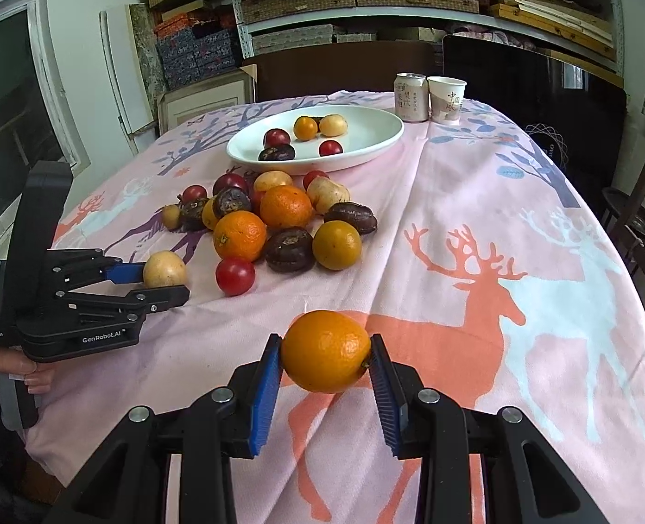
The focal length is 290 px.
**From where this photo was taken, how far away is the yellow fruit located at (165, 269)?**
The camera sees the yellow fruit located at (165, 269) at a depth of 212 millimetres.

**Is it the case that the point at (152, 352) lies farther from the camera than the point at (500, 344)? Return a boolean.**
true

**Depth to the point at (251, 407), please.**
The range from the camera to the point at (251, 407) is 72 millimetres.

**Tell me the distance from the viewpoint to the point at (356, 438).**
The range from the camera to the point at (356, 438) is 126 millimetres.

